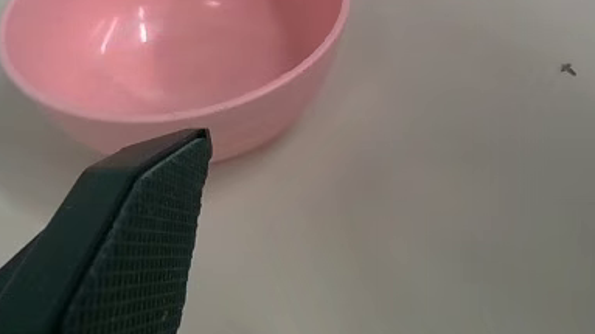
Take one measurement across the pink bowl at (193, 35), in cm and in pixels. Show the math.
True size ≈ 12.8 cm
Edge pixels: (0, 25), (336, 43)
Apparent size = √((336 − 0)² + (43 − 25)²) = 336 px
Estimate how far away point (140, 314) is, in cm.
7.2
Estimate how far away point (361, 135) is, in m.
0.263
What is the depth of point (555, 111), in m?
0.274
